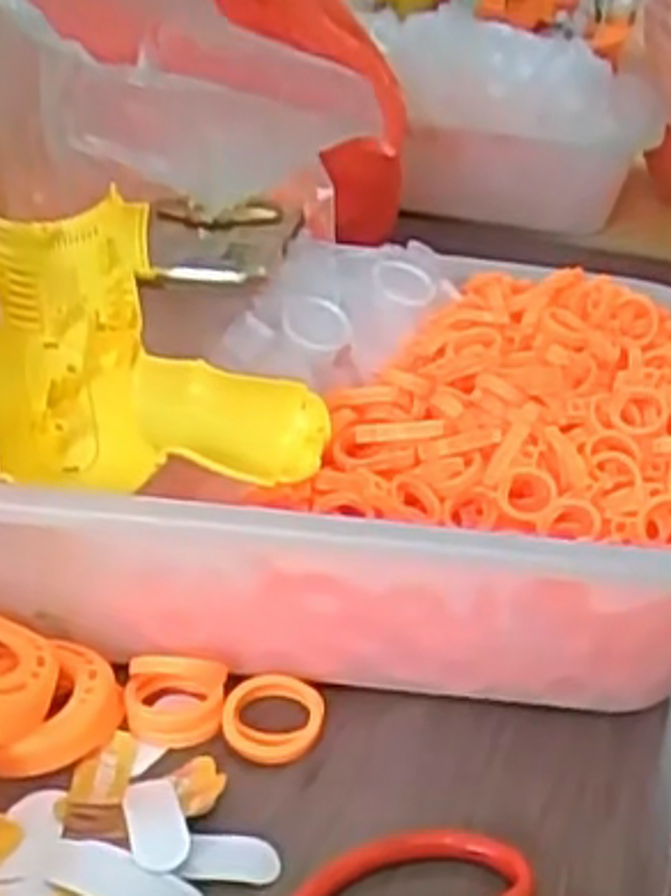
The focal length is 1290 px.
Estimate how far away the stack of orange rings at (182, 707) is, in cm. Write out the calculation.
Endpoints: (123, 700), (223, 700)
Actual span: about 3.6 cm
Span in the image = 223 - 123 = 100 px
Distance = focal length * actual span / span in the image = 1290 * 3.6 / 100 = 46.4 cm
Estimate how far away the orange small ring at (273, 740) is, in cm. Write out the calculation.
Endpoints: (220, 720), (324, 720)
Actual span: about 3.7 cm
Span in the image = 324 - 220 = 104 px
Distance = focal length * actual span / span in the image = 1290 * 3.7 / 104 = 45.9 cm
